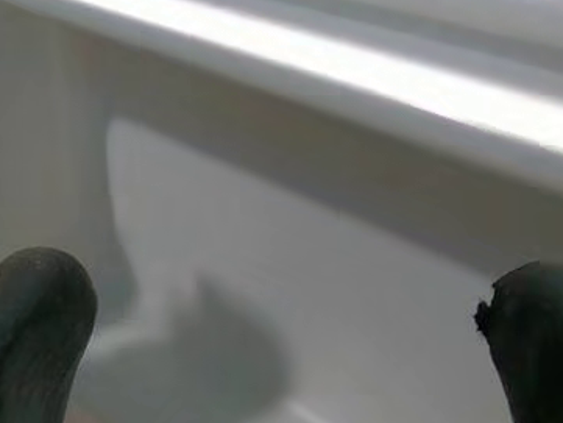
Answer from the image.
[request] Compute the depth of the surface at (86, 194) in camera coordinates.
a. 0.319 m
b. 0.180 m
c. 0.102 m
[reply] a
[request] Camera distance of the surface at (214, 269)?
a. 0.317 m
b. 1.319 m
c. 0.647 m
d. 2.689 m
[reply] a
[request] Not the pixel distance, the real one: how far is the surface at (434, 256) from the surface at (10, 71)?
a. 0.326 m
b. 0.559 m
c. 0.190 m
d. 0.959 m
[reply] c
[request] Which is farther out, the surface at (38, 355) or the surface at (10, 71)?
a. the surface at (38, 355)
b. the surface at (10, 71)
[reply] b
